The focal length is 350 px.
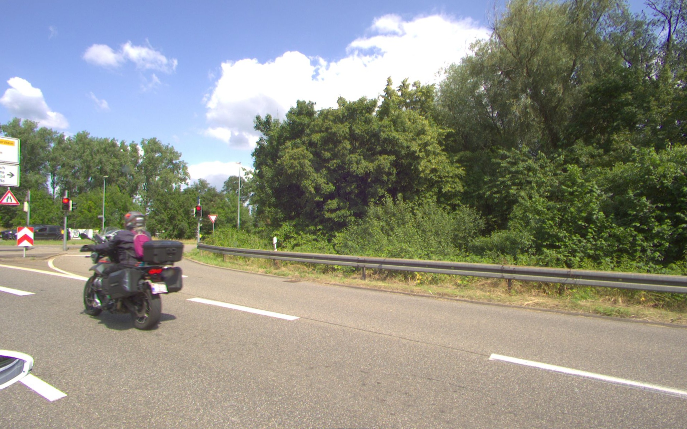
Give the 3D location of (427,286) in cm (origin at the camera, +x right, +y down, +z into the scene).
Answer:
(219, 166, 926)

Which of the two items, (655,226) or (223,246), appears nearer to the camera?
(655,226)

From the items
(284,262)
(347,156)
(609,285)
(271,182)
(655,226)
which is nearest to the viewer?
(609,285)

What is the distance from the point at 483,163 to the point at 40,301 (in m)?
26.5

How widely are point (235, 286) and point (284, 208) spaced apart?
18.8 metres

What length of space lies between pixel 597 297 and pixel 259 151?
27.9m

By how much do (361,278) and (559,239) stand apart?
20.0 feet

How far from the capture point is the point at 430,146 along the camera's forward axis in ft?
75.7

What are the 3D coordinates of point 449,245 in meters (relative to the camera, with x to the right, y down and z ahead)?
(5.57, 1.24, 18.43)

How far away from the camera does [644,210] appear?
32.0 ft

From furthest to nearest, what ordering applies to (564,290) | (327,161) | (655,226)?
(327,161), (655,226), (564,290)

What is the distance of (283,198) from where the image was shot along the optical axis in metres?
26.9

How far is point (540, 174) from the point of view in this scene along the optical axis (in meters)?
17.8

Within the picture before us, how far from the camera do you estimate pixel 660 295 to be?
7.61m

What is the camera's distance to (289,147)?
22.7 m

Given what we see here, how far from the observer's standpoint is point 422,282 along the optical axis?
962 centimetres

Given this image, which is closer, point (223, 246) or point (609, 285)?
point (609, 285)

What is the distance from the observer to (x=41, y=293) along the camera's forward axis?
7567 millimetres

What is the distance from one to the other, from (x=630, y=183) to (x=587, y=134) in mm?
15399

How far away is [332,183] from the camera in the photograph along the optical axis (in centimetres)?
2248

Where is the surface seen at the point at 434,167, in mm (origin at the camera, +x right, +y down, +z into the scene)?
(5888, -3324, 22743)

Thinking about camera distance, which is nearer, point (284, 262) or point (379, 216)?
point (284, 262)

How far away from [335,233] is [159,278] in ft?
56.2
